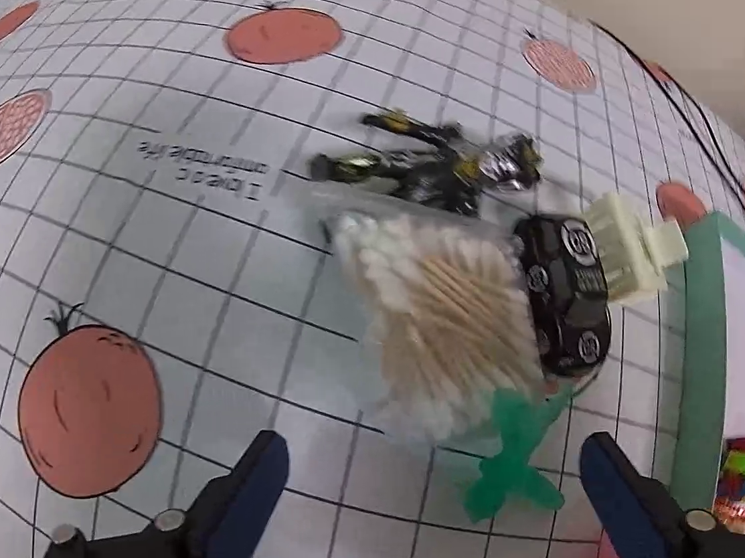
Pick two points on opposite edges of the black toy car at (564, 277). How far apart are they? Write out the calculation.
Real size ~ 6.7 cm
Opposite edges: (551, 214), (584, 375)
Size in the image = sqrt((584 - 551)**2 + (375 - 214)**2) = 164 px
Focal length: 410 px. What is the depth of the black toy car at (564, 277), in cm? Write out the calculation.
Depth = focal length * real size / size in the image = 410 * 6.7 / 164 = 16.8 cm
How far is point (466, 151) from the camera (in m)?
0.15
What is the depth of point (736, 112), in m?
0.36
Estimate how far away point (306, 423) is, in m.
0.13
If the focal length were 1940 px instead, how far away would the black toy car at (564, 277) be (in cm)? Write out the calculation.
Depth = focal length * real size / size in the image = 1940 * 6.7 / 164 = 79.3 cm
